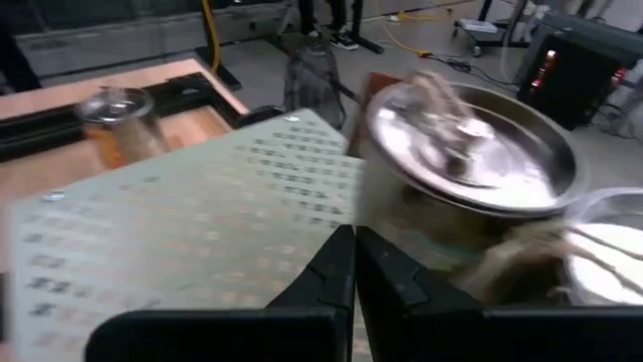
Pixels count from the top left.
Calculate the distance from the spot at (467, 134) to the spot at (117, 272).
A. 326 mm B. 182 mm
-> B
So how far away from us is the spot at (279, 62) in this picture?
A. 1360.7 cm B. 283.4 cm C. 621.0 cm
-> B
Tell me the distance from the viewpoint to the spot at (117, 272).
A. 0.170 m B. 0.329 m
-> A
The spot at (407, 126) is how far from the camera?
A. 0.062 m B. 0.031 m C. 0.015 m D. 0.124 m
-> D
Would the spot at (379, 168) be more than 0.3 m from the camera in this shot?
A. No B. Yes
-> A
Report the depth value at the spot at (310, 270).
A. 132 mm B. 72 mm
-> B
